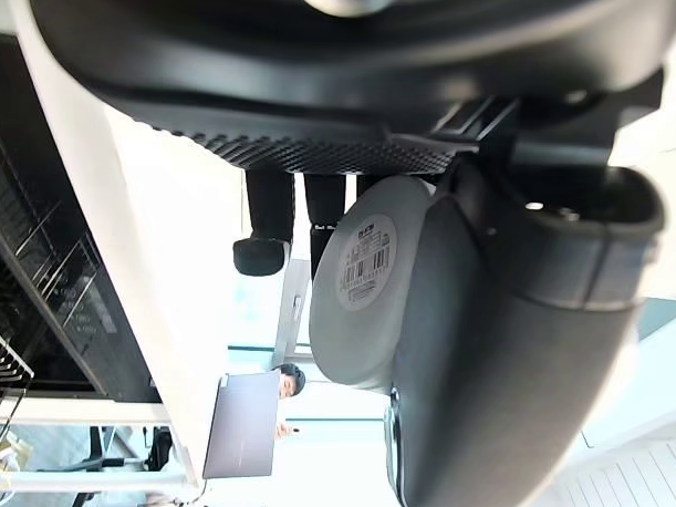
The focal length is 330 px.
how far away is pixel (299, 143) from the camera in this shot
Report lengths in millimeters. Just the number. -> 76
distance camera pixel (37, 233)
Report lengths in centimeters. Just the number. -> 34.0
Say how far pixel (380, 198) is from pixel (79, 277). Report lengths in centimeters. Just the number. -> 41.2
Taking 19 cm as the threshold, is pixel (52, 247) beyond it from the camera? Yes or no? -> Yes
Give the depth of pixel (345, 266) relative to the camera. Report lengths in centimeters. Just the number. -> 11.0
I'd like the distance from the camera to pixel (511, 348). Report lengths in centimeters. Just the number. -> 4.4
